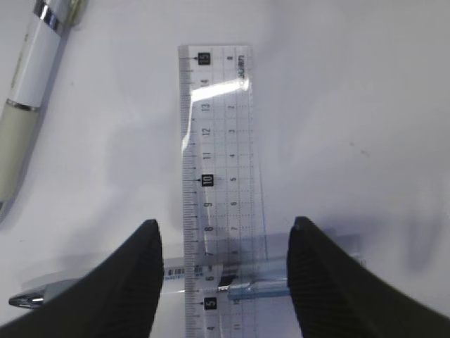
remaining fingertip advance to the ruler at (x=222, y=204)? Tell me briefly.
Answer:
About 2.6 centimeters.
